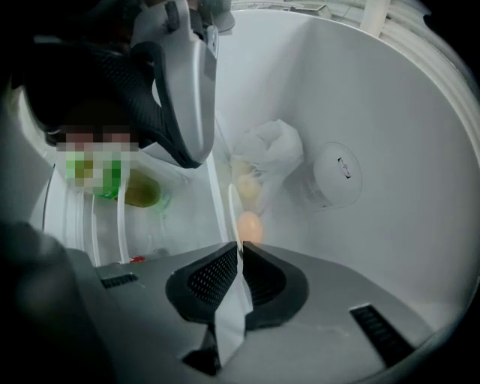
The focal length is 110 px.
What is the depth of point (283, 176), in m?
0.27
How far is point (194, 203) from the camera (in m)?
0.43
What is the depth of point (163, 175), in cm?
36.4
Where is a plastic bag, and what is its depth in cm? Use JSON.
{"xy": [267, 154], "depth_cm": 24.1}
